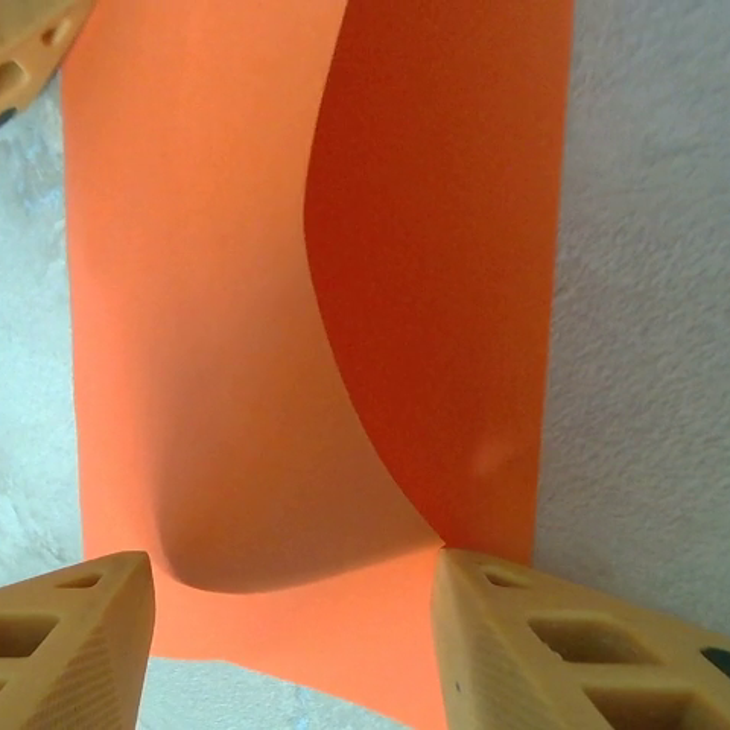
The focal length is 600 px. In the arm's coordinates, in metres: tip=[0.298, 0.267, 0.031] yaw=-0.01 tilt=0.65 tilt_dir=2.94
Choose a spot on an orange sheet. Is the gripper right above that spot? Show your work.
Orange sheet: at (230, 463)
Spot straight below the gripper: (361, 517)
Error right in the picture ≈ -0.032 m
Error up in the picture ≈ 0.001 m
Picture right, in the arm's axes = (cos(yaw), sin(yaw)) = (cos(-0.01), sin(-0.01)) = (1.000, -0.010)
Picture up, in the arm's axes = (-sin(yaw), cos(yaw)) = (0.010, 1.000)
Move = error right * picture right + error up * picture up = -0.032 * (1.000, -0.010) + 0.001 * (0.010, 1.000) = (-0.032, 0.001) m
Target = tip + move = (0.298, 0.267) + (-0.032, 0.001) = (0.266, 0.268) m
Length of the move = sqrt((-0.032)^2 + 0.001^2) = 0.032 m
Lined up (within 0.02 m)? 0.032 >= 0.02, so no
